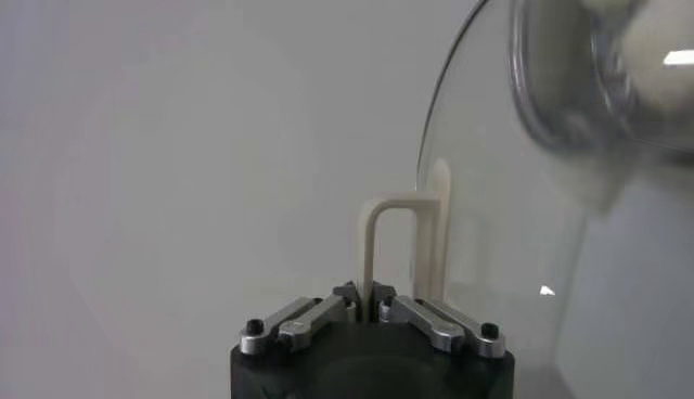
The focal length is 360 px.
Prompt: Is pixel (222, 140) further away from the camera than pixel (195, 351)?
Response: no

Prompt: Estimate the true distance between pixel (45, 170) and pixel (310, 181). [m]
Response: Estimated: 0.433 meters.

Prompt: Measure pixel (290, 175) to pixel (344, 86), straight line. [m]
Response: Estimated: 0.156 meters.

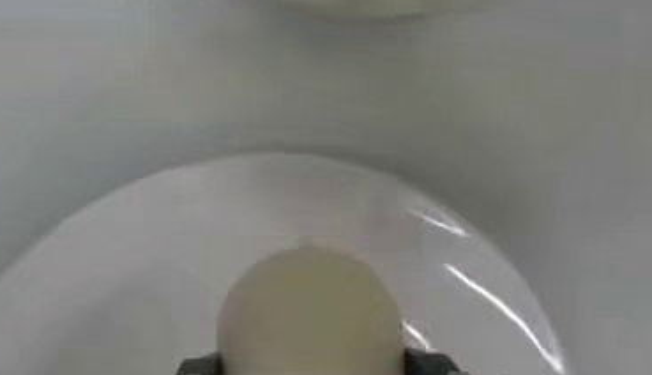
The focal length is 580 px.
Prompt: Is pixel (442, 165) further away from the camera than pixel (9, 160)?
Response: yes

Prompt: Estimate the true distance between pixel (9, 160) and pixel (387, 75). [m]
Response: Estimated: 0.191 meters.

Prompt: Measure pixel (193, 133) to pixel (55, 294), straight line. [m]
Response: Estimated: 0.099 meters.

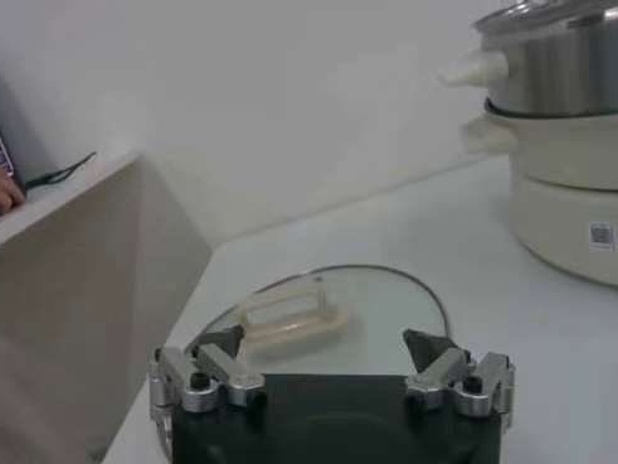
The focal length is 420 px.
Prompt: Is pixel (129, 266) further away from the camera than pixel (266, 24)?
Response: yes

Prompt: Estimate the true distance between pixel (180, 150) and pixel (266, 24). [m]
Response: Estimated: 0.236 meters.

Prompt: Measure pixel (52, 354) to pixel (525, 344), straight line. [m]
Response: Estimated: 0.885 meters.

